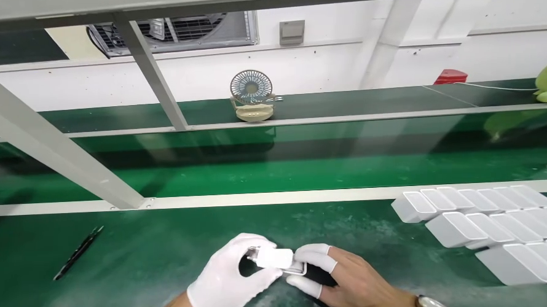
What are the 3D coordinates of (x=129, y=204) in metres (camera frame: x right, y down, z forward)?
(-0.318, 0.148, 0.386)

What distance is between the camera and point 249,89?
71.9 centimetres

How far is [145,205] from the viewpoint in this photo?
41.4 centimetres

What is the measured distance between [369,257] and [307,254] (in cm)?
14.4

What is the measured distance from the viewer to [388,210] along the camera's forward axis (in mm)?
403

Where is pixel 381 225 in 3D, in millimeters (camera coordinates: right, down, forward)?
(208, 184, 370)

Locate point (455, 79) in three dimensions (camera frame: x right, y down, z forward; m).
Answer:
(1.832, -0.979, 2.216)

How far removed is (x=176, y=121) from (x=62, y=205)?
464mm

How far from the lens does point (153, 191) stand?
463mm

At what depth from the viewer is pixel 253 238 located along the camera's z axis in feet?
0.87

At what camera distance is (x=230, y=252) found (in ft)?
0.80

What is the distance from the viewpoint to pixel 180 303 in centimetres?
21.6

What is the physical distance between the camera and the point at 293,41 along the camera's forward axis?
6.143ft

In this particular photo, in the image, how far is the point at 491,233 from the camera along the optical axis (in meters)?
0.31
